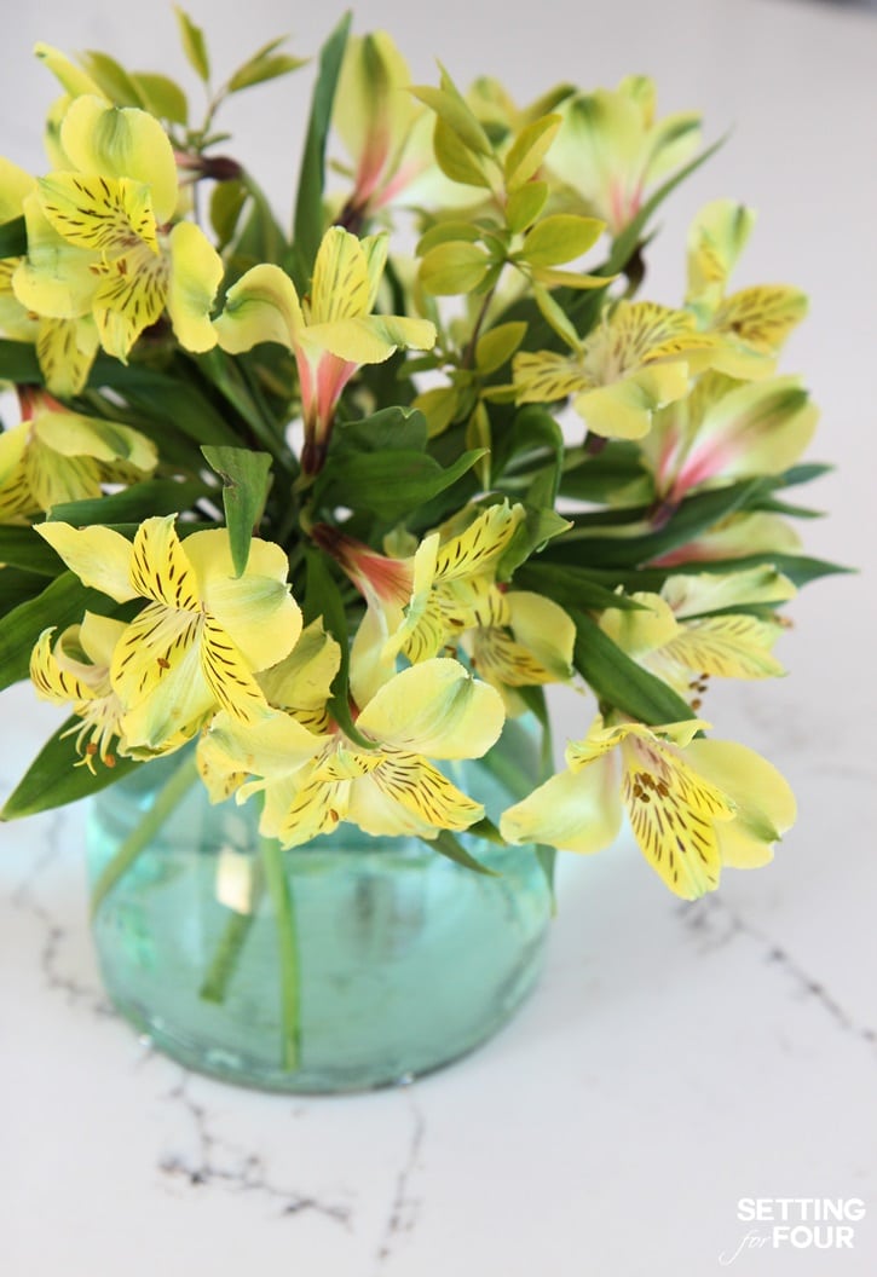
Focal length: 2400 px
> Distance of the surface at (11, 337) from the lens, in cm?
Around 55.6 centimetres.
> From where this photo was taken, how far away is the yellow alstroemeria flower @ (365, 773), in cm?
That's 52.3 centimetres.
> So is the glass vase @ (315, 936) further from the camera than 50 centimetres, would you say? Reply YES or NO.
YES
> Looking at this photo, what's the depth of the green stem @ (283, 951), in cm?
Close to 63.7 centimetres.
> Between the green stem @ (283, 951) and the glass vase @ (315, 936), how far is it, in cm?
roughly 1.4 centimetres
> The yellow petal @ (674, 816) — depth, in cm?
I'd estimate 53.5 centimetres.
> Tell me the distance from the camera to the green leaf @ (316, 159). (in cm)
It's roughly 58.7 centimetres from the lens.
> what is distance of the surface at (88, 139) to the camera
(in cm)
Close to 49.7 centimetres.
